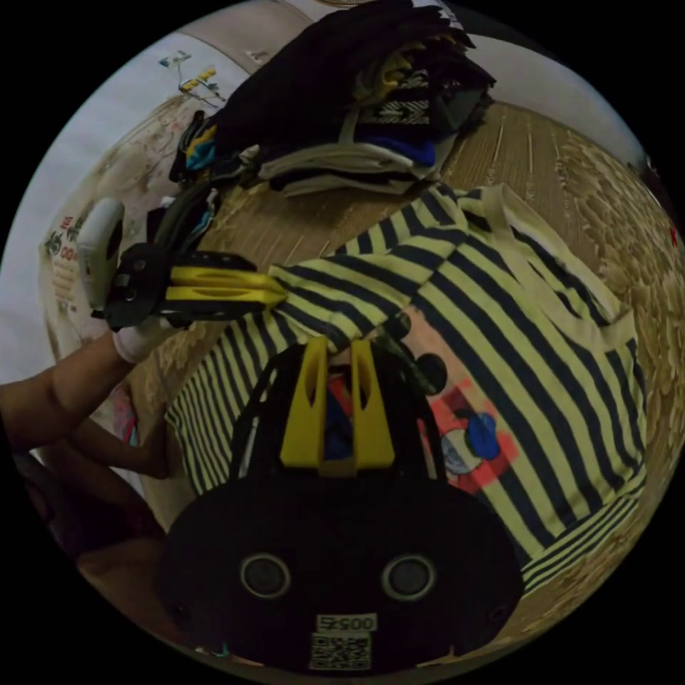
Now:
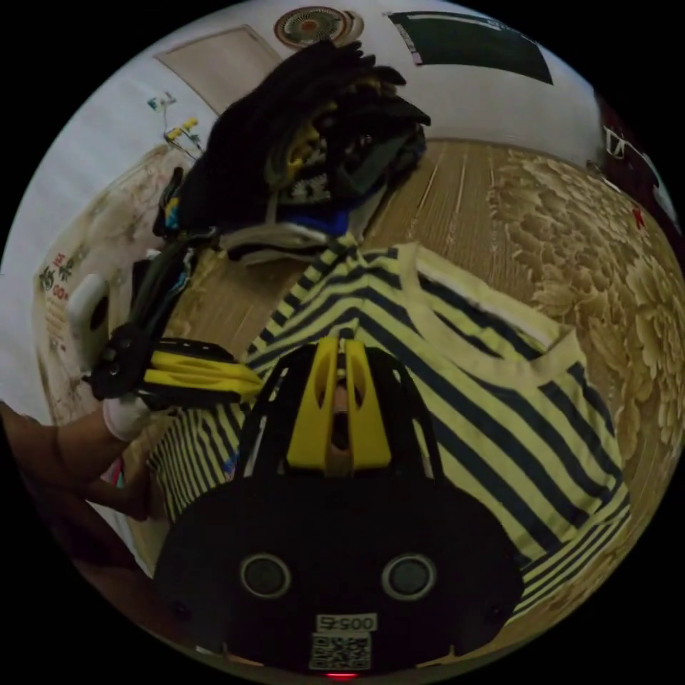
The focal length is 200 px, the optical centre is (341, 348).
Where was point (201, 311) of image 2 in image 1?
[233, 246]
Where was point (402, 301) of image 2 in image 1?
[494, 245]
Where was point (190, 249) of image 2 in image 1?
[213, 189]
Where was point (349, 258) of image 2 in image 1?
[436, 191]
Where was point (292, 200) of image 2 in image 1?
[380, 119]
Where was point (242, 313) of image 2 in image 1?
[290, 245]
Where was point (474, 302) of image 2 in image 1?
[561, 262]
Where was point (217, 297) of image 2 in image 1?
[253, 232]
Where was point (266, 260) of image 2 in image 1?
[318, 189]
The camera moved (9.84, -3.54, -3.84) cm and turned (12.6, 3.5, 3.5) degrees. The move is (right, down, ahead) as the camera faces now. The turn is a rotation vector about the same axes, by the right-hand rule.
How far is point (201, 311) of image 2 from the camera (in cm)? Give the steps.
Match in image 1: (233, 246)
Lens distortion: too large to triangulate
Depth by eye ≈ 57.2 cm
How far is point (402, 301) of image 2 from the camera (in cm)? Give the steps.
Match in image 1: (494, 245)
Lens distortion: too large to triangulate
Depth by eye ≈ 28.2 cm
